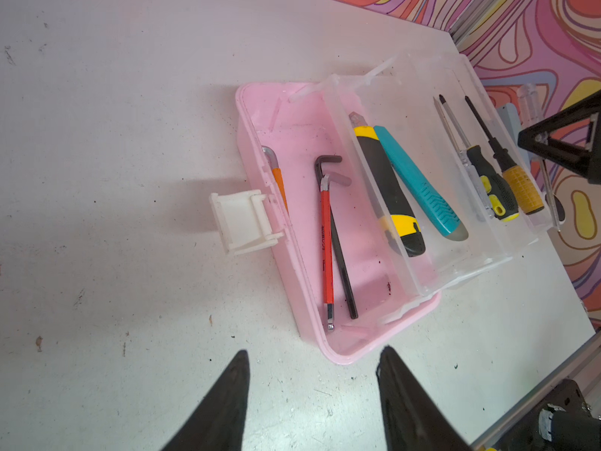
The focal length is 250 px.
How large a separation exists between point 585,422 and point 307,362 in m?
0.356

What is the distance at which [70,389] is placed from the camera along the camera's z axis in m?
0.203

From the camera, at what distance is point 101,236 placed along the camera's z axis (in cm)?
24.0

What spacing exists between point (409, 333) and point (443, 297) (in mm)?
81

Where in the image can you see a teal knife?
(418,183)

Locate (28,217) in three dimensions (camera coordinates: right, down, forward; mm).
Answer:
(-231, -7, 227)

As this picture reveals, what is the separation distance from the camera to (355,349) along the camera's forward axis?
0.216m

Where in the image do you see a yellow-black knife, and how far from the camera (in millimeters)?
[390,195], 252 millimeters

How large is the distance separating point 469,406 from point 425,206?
0.253 meters

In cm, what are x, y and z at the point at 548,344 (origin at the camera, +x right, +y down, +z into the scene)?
(41.4, 18.6, 40.1)

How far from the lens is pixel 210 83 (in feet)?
1.090

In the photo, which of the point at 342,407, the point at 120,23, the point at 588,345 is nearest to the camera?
the point at 342,407

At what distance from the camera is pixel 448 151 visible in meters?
0.270

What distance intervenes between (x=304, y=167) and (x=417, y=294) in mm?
200

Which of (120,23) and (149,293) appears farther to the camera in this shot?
(120,23)

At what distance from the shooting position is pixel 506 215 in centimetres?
25.0

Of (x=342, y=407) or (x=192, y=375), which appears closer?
(x=192, y=375)

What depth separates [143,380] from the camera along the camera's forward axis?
0.714 ft

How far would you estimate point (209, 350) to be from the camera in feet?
0.785
